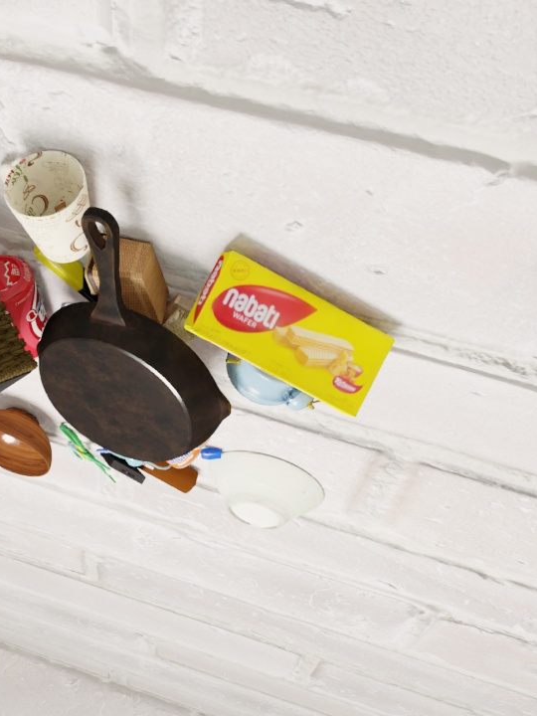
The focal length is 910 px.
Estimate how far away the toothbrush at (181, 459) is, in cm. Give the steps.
Edges: (99, 453), (223, 451)
Real size across the view ≈ 18.2 cm
Size in the image = √((223 − 99)² + (453 − 451)²) = 124 px
Distance = focal length × real size ÷ size in the image = 910 × 18.2 ÷ 124 = 133.6 cm
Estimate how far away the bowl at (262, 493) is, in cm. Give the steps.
Edges: (205, 472), (324, 496)
Real size across the view ≈ 17.8 cm
Size in the image = √((324 − 205)² + (496 − 472)²) = 121 px
Distance = focal length × real size ÷ size in the image = 910 × 17.8 ÷ 121 = 133.9 cm
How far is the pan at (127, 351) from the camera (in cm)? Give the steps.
Edges: (83, 213), (217, 429)
Real size across the view ≈ 27.2 cm
Size in the image = √((217 − 83)² + (429 − 213)²) = 254 px
Distance = focal length × real size ÷ size in the image = 910 × 27.2 ÷ 254 = 97.4 cm
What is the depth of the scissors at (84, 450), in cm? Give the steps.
Edges: (59, 425), (112, 482)
Real size across the view ≈ 12.3 cm
Size in the image = √((112 − 59)² + (482 − 425)²) = 78 px
Distance = focal length × real size ÷ size in the image = 910 × 12.3 ÷ 78 = 143.5 cm
